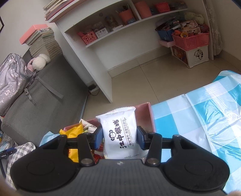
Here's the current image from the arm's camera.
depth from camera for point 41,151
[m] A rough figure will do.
Approximately 0.06 m.
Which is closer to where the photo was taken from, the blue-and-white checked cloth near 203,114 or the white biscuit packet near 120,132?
The white biscuit packet.
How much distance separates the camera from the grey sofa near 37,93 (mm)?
Approximately 522 mm.
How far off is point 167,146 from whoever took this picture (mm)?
Approximately 86 mm.
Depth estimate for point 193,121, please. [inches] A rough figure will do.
Approximately 7 in.
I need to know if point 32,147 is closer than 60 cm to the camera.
Yes.
